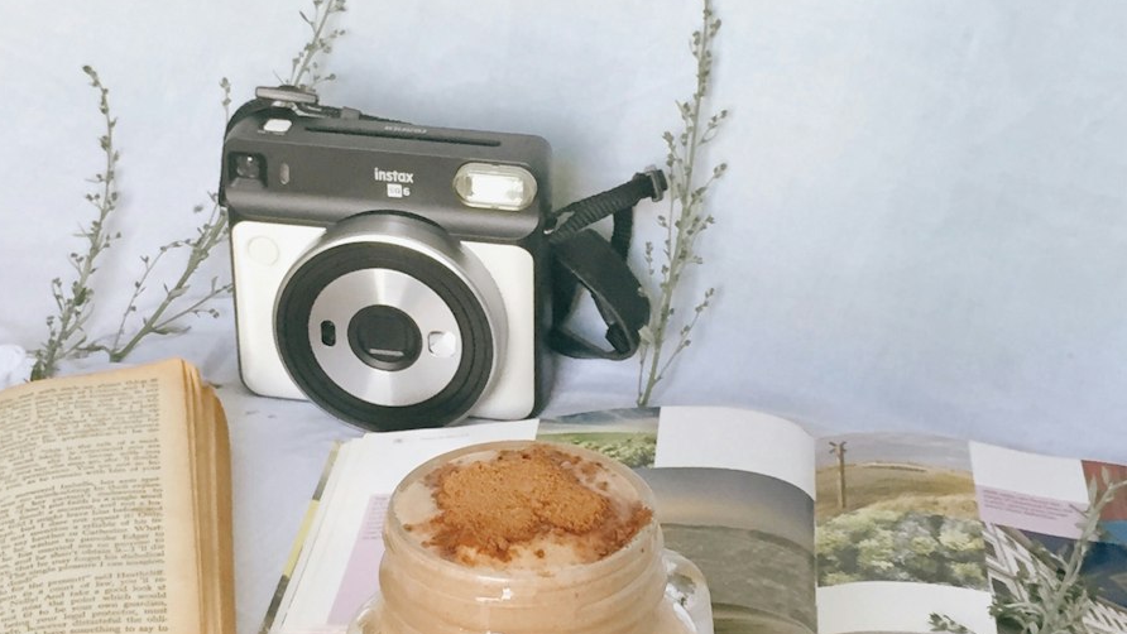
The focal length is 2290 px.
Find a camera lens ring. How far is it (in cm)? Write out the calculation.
Pixel: (415, 270)
Opposite edges: (281, 293), (490, 376)
Apparent size = √((490 − 281)² + (376 − 293)²) = 225 px
True size ≈ 8.8 cm
Depth = focal length × true size / apparent size = 2290 × 8.8 / 225 = 89.6 cm
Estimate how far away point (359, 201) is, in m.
0.884
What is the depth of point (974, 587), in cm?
77.2
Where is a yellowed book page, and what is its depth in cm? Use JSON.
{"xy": [68, 524], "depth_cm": 77.8}
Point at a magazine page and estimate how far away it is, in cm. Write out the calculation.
Pixel: (690, 486)
Opposite edges: (302, 529), (809, 500)
Apparent size = √((809 − 302)² + (529 − 500)²) = 508 px
True size ≈ 17.8 cm
Depth = focal length × true size / apparent size = 2290 × 17.8 / 508 = 80.2 cm
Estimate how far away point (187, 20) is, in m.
0.952
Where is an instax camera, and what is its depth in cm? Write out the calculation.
Pixel: (388, 263)
Opposite edges: (226, 130), (542, 392)
Apparent size = √((542 − 226)² + (392 − 130)²) = 410 px
True size ≈ 15.9 cm
Depth = focal length × true size / apparent size = 2290 × 15.9 / 410 = 88.8 cm
